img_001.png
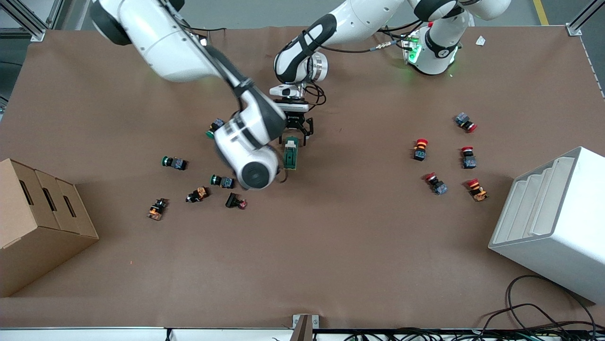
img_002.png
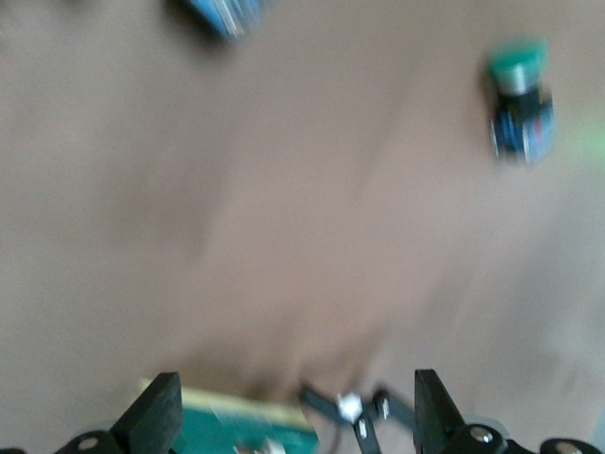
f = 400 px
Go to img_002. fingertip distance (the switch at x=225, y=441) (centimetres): 8.5
